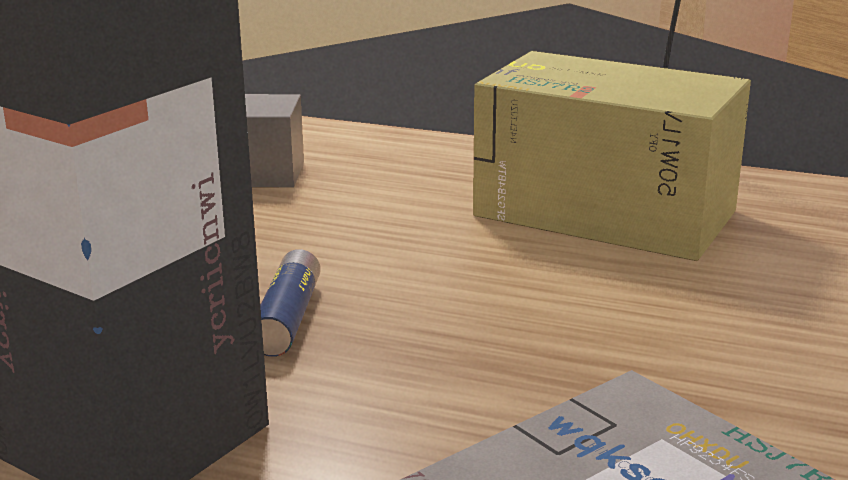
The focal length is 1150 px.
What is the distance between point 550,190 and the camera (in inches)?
22.31

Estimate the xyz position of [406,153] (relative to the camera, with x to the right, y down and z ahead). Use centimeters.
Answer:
(-1.0, -5.1, 68.2)

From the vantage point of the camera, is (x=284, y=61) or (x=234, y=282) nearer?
(x=234, y=282)

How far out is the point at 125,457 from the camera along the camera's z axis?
36.0 cm

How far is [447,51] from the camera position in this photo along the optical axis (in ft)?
2.931

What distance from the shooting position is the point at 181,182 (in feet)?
1.155

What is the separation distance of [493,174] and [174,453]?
0.835 ft

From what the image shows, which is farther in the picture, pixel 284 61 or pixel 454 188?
pixel 284 61

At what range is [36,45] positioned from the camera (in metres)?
0.307

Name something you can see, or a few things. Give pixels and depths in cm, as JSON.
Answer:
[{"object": "box", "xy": [610, 151], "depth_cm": 54.3}]

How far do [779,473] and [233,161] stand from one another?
0.198 metres

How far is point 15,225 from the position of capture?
0.343 metres

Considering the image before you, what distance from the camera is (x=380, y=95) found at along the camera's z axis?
78.9 centimetres

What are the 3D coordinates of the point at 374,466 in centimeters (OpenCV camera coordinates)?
(-1.7, 7.8, 39.5)

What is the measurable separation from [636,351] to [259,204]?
9.27 inches

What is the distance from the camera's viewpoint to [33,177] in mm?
329

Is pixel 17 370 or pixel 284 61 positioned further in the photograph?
pixel 284 61

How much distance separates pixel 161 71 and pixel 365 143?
366 mm
